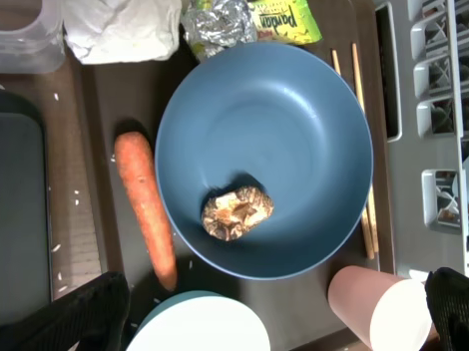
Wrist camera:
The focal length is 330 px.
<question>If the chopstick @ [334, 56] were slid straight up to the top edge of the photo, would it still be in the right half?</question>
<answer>yes</answer>
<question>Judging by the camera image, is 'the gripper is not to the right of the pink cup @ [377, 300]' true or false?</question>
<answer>true</answer>
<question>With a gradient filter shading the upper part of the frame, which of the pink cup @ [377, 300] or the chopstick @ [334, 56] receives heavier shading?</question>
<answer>the chopstick</answer>
